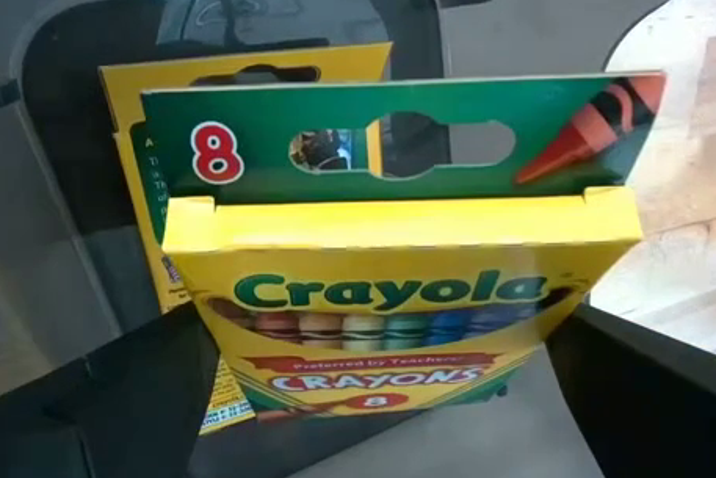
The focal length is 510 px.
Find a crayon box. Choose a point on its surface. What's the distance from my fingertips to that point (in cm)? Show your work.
Where the fingertips would meet: at (385, 315), depth ≈ 11.0 cm
Crayon box: at (384, 287), depth ≈ 8.1 cm
Ahead = object depth - fingertip depth = 8.1 - 11.0 = -2.9 cm
Right of the fingertips ≈ -0.3 cm
Down from the fingertips ≈ -0.9 cm
Total distance = √(ahead² + right² + down²) = √((-2.9)² + (-0.3)² + (-0.9)²) = 3.1 cm
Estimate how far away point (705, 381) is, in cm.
6.7
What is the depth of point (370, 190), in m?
0.08
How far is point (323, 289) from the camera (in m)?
0.08
